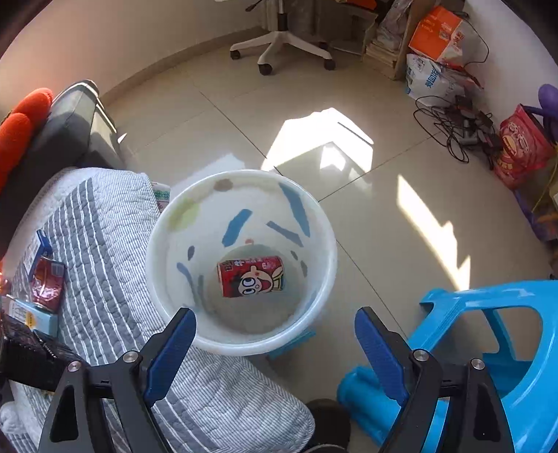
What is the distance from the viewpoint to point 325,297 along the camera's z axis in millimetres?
182

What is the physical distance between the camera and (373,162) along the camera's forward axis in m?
0.634

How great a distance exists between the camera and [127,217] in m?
0.273

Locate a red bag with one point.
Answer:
(523, 150)

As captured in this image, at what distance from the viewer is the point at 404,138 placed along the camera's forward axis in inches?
27.02

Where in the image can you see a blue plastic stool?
(494, 358)

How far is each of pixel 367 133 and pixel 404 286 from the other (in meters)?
0.519

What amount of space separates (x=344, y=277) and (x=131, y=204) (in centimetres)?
45.5

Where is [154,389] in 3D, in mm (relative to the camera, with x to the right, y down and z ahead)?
(-44, 56, 55)

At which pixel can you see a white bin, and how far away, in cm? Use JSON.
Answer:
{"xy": [238, 343], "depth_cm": 16.9}

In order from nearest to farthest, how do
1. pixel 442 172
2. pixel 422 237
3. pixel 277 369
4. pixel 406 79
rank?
pixel 277 369
pixel 422 237
pixel 442 172
pixel 406 79

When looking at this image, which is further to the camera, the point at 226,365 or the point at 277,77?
the point at 277,77

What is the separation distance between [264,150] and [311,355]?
1.883 ft

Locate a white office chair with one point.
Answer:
[279,38]

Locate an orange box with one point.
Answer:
[441, 34]

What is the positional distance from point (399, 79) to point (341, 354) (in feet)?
4.215

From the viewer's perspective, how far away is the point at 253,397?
0.198 m

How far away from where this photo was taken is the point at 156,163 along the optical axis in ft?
2.227

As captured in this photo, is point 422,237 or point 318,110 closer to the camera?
point 422,237

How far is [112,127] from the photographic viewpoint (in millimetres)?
689

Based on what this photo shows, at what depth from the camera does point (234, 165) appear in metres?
0.644

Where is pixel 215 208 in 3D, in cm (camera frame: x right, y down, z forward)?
(-7.8, -2.4, 26.9)

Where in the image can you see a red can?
(251, 276)
